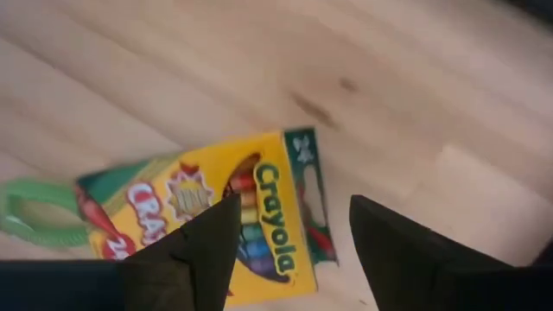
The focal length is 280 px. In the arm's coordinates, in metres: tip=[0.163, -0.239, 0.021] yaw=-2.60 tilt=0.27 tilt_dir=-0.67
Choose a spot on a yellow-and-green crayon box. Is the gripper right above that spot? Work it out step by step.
Yellow-and-green crayon box: at (270, 220)
Going straight down, the gripper lands at: (301, 189)
Offset right in the picture ≈ -0.014 m
Offset up in the picture ≈ -0.014 m
Picture right, in the arm's axes = (cos(yaw), sin(yaw)) = (cos(-2.60), sin(-2.60)) = (-0.857, -0.516)
Picture up, in the arm's axes = (-sin(yaw), cos(yaw)) = (0.516, -0.857)
Move = offset right × picture right + offset up × picture up = -0.014 × (-0.857, -0.516) + (-0.014) × (0.516, -0.857) = (0.005, 0.019) m
New position = tip + move = (0.163, -0.239) + (0.005, 0.019) = (0.168, -0.220) m
Length of the move = √(0.005² + 0.019²) = 0.01965 m
Lined up (within 0.02 m)? 0.01965 < 0.02, so yes
